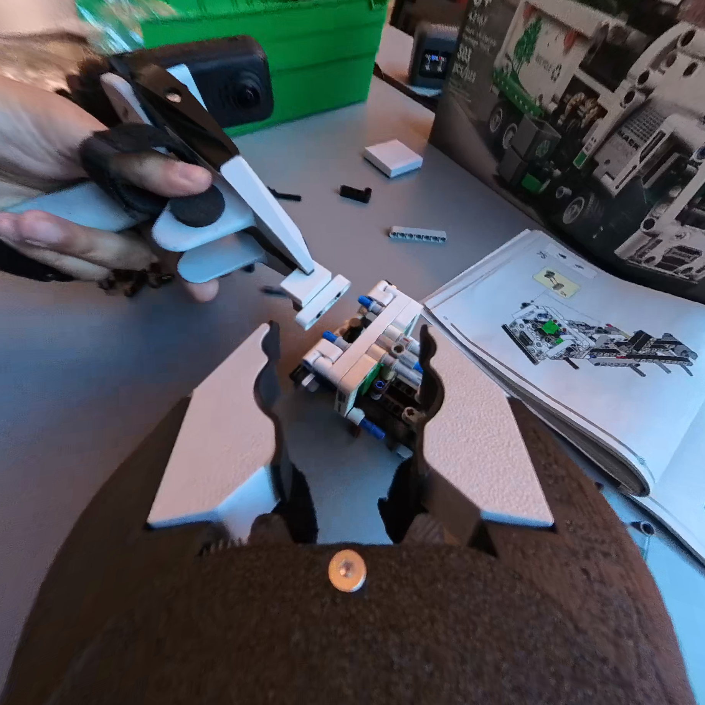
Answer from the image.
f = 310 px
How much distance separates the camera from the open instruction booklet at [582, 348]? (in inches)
Roughly 9.3 inches from the viewpoint.
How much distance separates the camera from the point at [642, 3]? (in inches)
Roughly 8.4 inches from the viewpoint.
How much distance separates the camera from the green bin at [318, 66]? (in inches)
Roughly 14.3 inches from the viewpoint.
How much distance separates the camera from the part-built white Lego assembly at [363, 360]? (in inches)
Roughly 6.1 inches from the viewpoint.
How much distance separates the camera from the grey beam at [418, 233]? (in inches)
Roughly 11.7 inches from the viewpoint.
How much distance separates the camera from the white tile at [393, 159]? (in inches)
Roughly 13.9 inches from the viewpoint.
